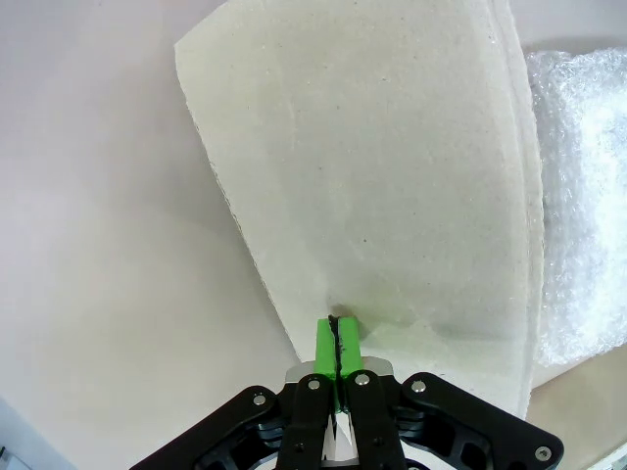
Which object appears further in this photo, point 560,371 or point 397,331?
point 560,371

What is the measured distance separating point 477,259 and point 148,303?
189 millimetres

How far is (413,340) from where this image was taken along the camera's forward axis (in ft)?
0.466

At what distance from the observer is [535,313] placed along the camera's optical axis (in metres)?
0.108

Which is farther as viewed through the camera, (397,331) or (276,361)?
(276,361)

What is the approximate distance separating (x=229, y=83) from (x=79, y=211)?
123mm

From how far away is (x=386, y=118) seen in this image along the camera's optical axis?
10.3 cm

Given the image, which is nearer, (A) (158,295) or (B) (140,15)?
(B) (140,15)

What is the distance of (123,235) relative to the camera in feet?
0.609

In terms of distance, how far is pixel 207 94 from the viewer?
13.9cm

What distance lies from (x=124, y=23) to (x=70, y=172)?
0.089 meters

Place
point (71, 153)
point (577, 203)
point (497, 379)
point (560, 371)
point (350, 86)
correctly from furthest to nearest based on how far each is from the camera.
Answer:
point (560, 371) → point (577, 203) → point (71, 153) → point (497, 379) → point (350, 86)

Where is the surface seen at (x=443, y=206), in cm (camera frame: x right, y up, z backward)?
(4.1, 1.1, -10.7)

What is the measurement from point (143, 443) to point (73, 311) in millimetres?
162

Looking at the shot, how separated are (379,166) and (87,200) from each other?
164mm

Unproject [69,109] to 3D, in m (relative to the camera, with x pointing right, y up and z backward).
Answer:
(-0.133, 0.071, -0.152)

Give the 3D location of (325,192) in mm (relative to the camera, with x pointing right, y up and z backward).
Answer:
(5, 17, -130)

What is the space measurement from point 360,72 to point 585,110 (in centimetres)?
16.4

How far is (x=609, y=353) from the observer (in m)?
0.256

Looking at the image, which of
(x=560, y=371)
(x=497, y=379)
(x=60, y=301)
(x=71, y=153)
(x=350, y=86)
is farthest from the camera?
(x=560, y=371)

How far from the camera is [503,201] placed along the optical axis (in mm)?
95

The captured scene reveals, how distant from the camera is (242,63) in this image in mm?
121

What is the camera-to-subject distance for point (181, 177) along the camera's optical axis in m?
0.174
